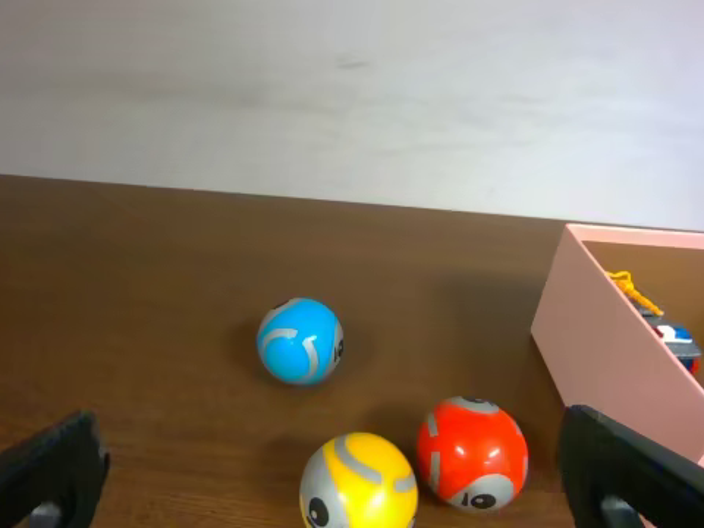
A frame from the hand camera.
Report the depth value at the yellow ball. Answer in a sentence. The camera depth at the yellow ball is 21.8 centimetres.
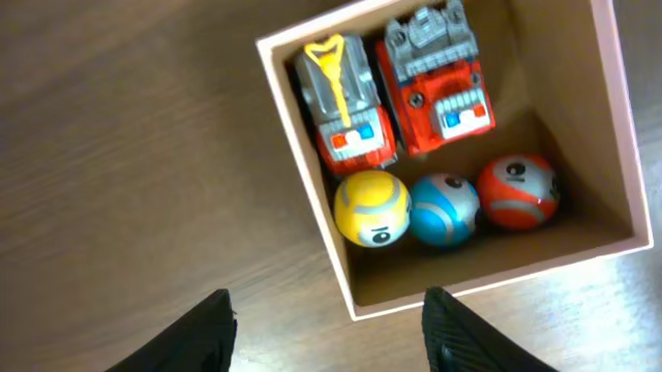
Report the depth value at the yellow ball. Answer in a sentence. The camera depth at the yellow ball is 23.1 centimetres.
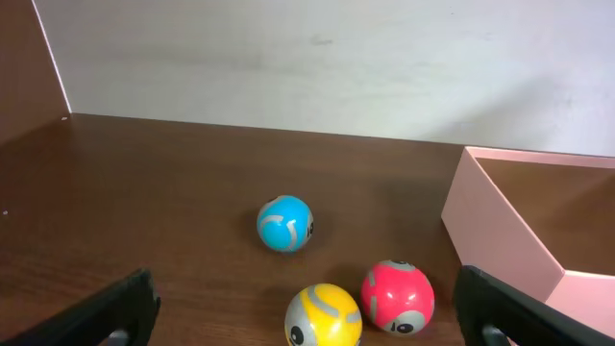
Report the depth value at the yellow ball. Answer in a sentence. The camera depth at the yellow ball is 21.8 centimetres.
